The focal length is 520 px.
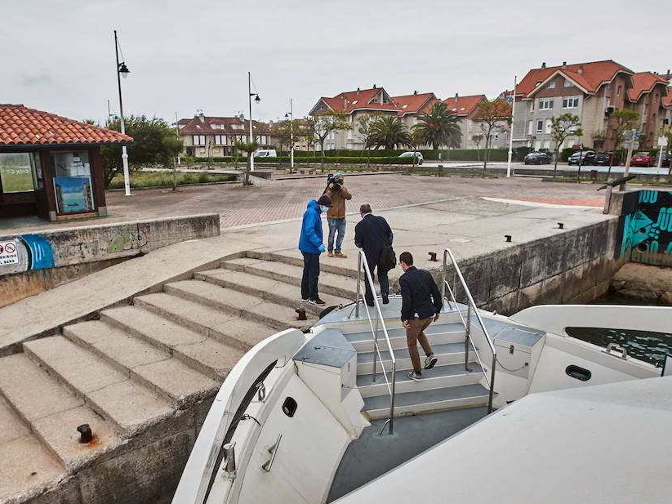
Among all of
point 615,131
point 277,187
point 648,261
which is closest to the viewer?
point 648,261

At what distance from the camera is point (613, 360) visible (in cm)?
505

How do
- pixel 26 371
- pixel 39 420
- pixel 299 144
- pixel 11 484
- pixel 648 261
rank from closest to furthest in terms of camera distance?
pixel 11 484
pixel 39 420
pixel 26 371
pixel 648 261
pixel 299 144

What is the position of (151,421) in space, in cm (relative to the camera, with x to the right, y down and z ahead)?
(-194, 178, 525)

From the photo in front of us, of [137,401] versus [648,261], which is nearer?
[137,401]

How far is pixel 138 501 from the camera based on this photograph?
519cm

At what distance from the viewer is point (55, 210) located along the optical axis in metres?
14.3

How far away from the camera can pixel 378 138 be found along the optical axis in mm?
57357

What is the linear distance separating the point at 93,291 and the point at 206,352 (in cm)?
365

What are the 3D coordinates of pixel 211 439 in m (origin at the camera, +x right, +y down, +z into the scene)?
(-0.88, 1.33, 3.53)

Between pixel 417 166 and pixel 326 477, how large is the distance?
42673mm

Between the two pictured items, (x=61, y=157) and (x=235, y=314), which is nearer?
(x=235, y=314)

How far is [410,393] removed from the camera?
543 centimetres

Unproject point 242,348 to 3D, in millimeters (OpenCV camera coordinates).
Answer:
(-1217, 1261, 6624)

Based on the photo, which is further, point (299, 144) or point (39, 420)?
point (299, 144)

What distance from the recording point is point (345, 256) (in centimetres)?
991

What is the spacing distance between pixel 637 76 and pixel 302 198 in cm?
5690

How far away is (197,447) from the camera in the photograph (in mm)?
3513

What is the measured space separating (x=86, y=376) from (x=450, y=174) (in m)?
33.5

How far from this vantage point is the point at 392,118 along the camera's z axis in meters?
58.0

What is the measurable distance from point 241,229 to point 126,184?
12008mm

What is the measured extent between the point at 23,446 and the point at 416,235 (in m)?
9.37

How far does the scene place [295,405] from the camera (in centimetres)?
473
